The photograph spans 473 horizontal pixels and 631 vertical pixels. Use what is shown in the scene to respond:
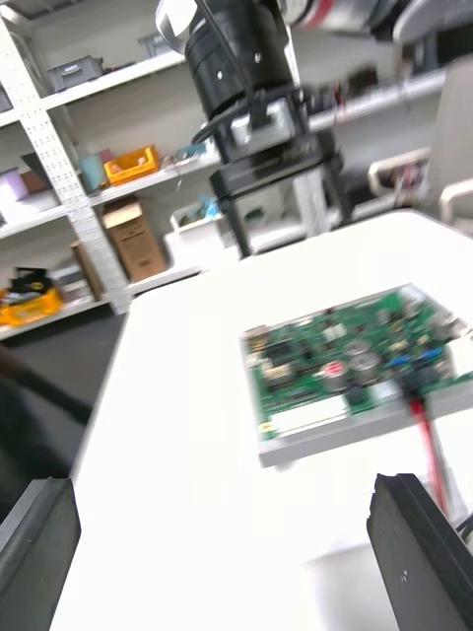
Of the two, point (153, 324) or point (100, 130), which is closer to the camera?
point (153, 324)

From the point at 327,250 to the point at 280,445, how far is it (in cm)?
71.7

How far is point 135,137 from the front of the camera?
248.7 centimetres

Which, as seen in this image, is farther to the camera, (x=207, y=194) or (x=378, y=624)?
(x=207, y=194)

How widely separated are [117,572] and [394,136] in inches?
111.78

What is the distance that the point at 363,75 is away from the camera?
2.400 metres

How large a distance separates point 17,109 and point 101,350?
1364mm

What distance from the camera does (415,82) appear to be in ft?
7.594

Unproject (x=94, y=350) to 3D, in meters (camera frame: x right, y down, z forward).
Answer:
(-0.806, 0.212, 2.237)

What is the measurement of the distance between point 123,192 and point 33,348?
118.2 centimetres

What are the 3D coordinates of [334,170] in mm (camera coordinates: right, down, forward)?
(86, -122, 326)

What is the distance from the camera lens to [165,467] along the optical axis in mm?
486

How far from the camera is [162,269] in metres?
2.539

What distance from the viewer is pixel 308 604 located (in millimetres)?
313

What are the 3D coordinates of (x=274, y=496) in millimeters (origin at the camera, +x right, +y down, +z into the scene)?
(44, 194, 408)

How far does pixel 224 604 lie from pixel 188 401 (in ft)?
0.947

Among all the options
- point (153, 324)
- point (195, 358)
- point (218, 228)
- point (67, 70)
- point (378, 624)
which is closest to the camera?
point (378, 624)

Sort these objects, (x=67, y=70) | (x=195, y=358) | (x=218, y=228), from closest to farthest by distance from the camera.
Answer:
(x=195, y=358) → (x=67, y=70) → (x=218, y=228)

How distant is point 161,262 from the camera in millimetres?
2518

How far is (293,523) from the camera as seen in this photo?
0.376 metres

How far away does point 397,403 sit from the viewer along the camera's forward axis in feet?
0.900

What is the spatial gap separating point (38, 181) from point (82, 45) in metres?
0.852
